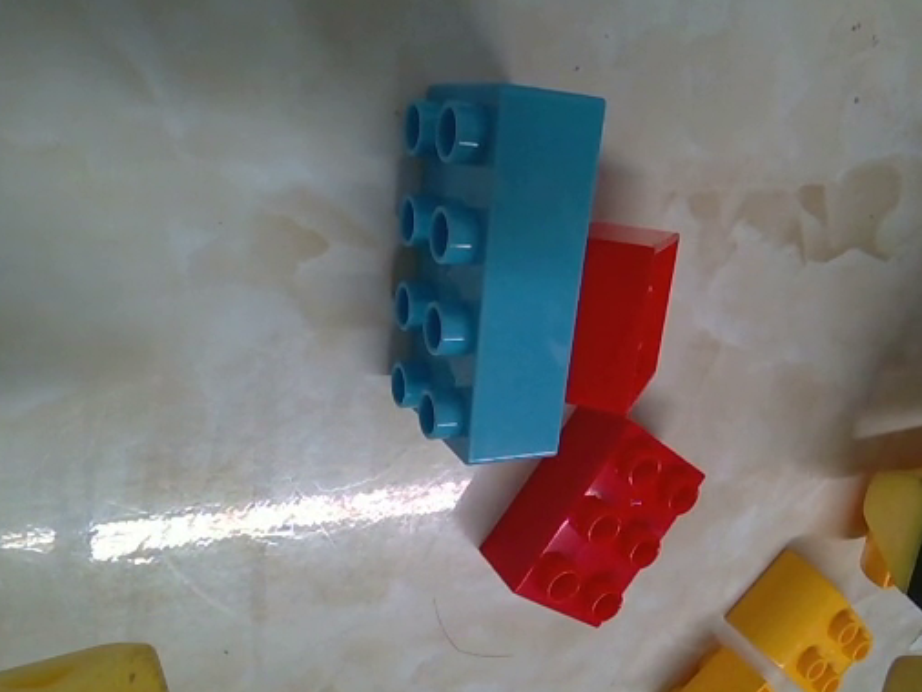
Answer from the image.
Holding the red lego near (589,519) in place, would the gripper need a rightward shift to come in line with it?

Yep.

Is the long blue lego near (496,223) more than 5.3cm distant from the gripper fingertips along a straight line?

Yep.

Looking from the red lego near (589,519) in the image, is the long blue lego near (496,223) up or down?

up

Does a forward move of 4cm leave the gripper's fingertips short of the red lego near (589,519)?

Yep.

